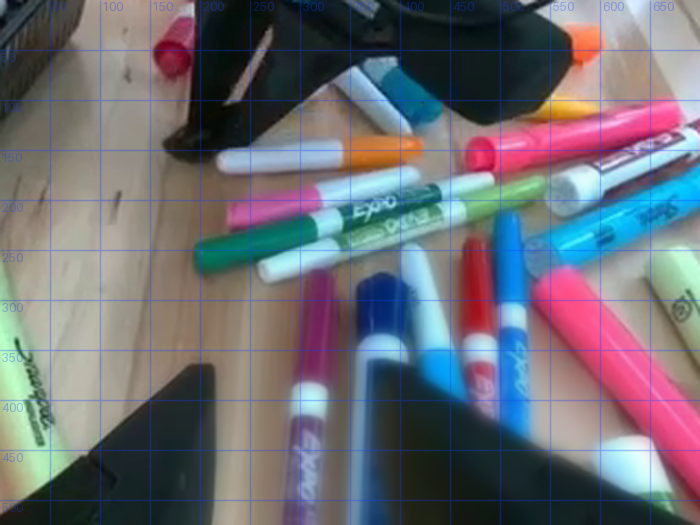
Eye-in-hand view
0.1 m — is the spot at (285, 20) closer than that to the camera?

no

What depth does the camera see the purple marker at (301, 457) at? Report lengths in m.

0.203 m

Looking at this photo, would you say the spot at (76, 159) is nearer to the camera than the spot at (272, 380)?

no

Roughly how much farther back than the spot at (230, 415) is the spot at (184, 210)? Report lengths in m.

0.047 m

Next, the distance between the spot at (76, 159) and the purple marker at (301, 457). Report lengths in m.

0.144 m

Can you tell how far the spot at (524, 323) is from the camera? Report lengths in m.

0.260 m

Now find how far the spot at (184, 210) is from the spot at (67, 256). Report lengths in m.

0.048 m

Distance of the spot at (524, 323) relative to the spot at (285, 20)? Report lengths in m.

0.131 m

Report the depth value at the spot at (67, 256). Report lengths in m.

0.233 m

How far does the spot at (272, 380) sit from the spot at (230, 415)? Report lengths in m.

0.019 m

